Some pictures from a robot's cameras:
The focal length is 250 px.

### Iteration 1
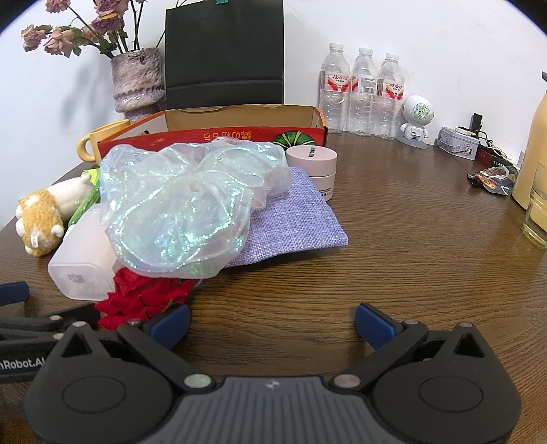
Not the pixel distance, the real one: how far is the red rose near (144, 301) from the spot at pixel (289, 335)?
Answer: 0.084 metres
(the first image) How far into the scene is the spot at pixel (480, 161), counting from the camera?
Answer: 0.508 metres
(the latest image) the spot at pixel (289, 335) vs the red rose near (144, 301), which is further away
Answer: the spot at pixel (289, 335)

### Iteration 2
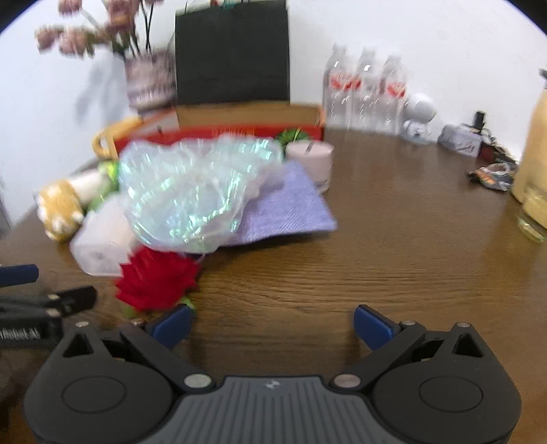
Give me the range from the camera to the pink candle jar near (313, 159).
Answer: 0.261 metres
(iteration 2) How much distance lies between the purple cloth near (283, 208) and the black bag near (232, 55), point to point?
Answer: 0.427 metres
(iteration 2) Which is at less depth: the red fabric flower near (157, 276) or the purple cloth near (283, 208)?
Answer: the red fabric flower

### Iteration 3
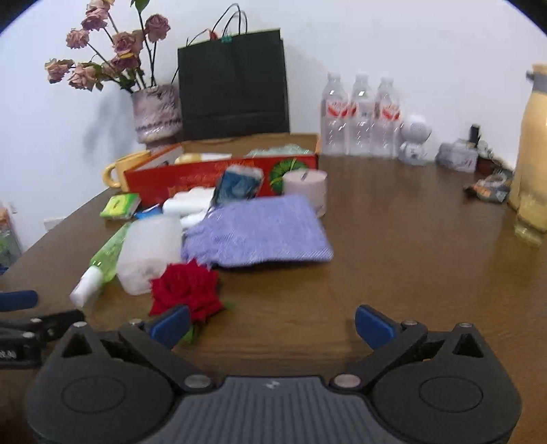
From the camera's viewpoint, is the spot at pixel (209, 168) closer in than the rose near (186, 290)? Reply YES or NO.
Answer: NO
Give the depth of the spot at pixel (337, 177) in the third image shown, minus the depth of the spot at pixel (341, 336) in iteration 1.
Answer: 0.316 metres
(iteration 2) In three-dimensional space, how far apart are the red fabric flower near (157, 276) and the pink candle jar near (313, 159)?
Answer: 0.197 metres
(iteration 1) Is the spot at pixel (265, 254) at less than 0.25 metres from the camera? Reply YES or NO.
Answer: YES
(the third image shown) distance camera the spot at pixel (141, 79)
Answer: 0.460 metres
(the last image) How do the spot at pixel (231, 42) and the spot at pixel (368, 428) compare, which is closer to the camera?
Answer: the spot at pixel (368, 428)
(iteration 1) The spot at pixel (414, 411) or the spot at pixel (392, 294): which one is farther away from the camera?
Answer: the spot at pixel (392, 294)
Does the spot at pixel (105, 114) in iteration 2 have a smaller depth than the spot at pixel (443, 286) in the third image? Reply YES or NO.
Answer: NO
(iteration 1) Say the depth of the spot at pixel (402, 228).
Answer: 0.234 metres
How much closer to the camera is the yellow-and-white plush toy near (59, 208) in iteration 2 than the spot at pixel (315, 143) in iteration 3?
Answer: 0.301 metres
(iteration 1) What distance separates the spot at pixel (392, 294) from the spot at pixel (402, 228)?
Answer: 0.097 metres
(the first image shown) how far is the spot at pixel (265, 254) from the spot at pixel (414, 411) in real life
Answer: 0.132 metres
